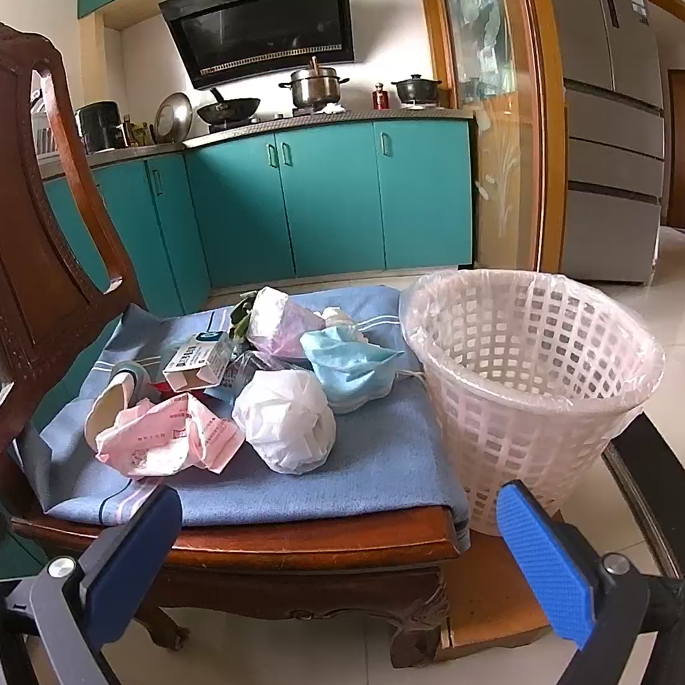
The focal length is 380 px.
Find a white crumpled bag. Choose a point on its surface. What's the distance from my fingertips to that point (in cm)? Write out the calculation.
Where the fingertips would meet: at (345, 482), depth ≈ 12.9 cm
White crumpled bag: at (287, 428), depth ≈ 25.5 cm
Forward = object depth - fingertip depth = 25.5 - 12.9 = 12.6 cm
Right of the fingertips ≈ -3.8 cm
Down from the fingertips ≈ -0.2 cm
Distance = √(forward² + right² + down²) = √(12.6² + (-3.8)² + (-0.2)²) = 13.2 cm
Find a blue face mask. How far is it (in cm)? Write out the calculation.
Position in the image: (347, 364)
Opposite edges: (340, 325), (375, 398)
Size in the image = √((375 - 340)² + (398 - 325)²) = 81 px
Real size ≈ 7.1 cm
Depth = focal length × real size / size in the image = 380 × 7.1 / 81 = 33.3 cm
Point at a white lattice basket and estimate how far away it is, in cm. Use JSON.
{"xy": [531, 397], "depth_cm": 25.2}
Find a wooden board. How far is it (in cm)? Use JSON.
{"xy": [493, 607], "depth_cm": 35.3}
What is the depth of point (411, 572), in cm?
25.2
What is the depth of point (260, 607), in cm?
27.4
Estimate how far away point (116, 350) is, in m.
0.511
